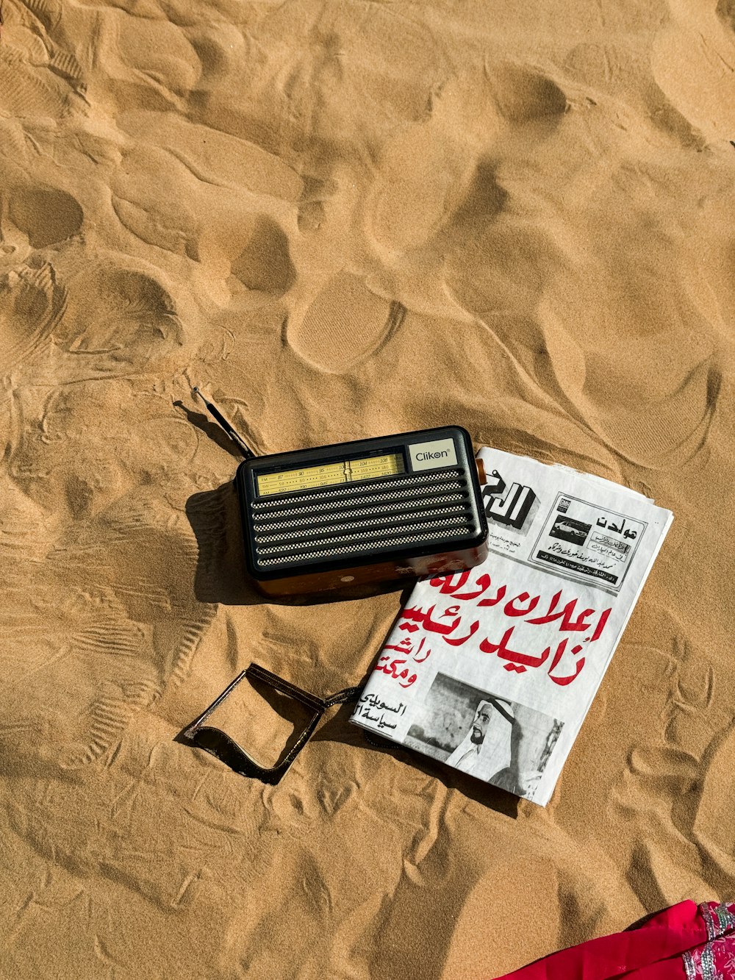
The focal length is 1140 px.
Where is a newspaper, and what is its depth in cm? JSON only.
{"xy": [517, 628], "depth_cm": 126.5}
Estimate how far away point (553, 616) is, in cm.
126.5
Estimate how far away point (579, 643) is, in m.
1.25
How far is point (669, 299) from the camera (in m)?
1.38
